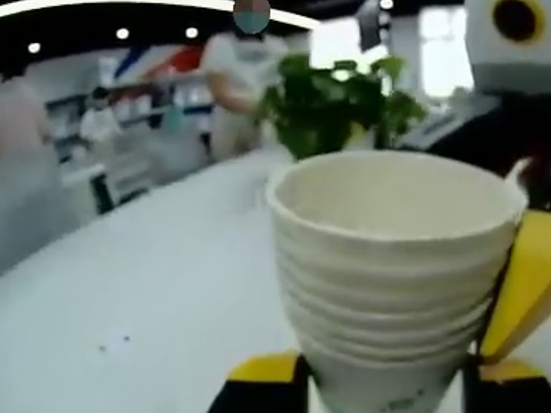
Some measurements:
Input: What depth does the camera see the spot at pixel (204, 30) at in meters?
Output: ~5.20m.
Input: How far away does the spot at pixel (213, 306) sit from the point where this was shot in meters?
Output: ~0.34m.
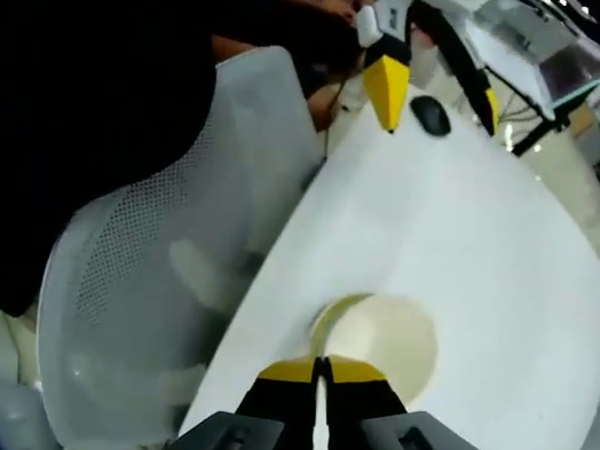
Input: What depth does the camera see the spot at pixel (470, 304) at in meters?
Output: ~0.25m.
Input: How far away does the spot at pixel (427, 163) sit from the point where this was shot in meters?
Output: ~0.33m.
